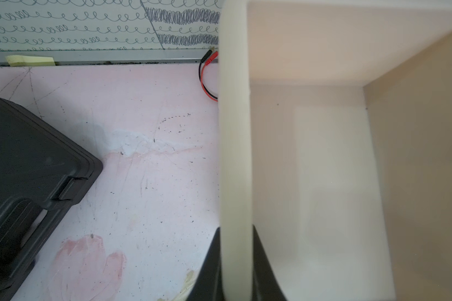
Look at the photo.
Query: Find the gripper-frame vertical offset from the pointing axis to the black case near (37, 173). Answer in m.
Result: It's 0.067 m down in the gripper's frame.
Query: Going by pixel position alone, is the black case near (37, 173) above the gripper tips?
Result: Yes.
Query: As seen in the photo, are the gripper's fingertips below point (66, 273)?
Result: No.
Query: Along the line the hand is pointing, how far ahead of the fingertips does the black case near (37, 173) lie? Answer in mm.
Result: It's 133 mm.
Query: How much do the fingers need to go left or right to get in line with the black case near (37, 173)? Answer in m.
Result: I'd say 0.263 m left.
